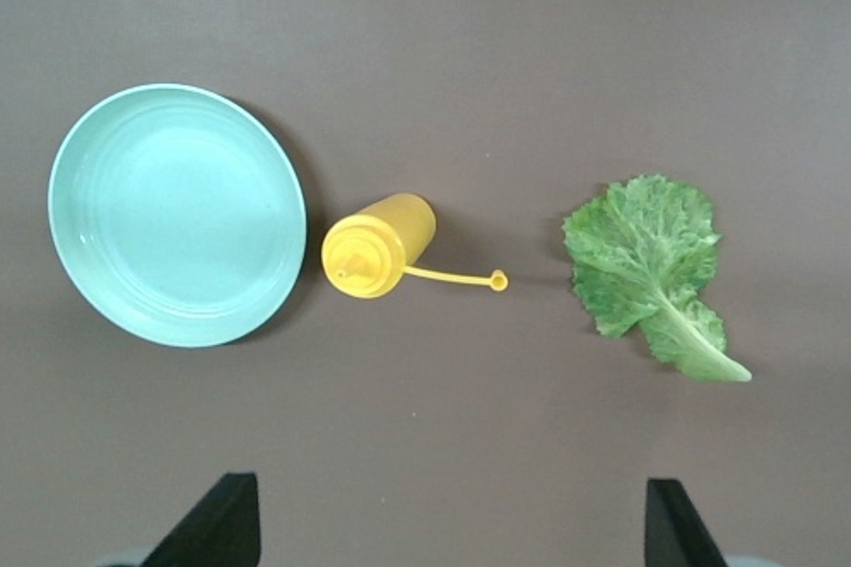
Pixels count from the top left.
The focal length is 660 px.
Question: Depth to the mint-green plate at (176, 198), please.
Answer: The depth is 51.1 cm.

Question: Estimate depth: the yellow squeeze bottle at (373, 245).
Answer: That's 36.1 cm.

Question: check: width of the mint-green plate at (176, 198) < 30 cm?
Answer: Yes.

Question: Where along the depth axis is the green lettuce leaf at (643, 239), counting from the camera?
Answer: Roughly 48.5 cm.

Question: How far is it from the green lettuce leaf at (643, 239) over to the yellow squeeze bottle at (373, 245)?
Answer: Looks like 21.3 cm.

